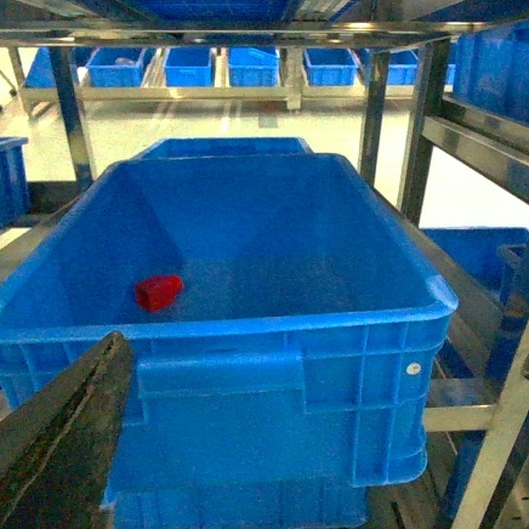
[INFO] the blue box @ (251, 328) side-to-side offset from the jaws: 2.9cm left
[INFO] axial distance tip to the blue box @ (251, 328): 16.1cm
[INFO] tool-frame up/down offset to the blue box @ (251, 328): 12.3cm down
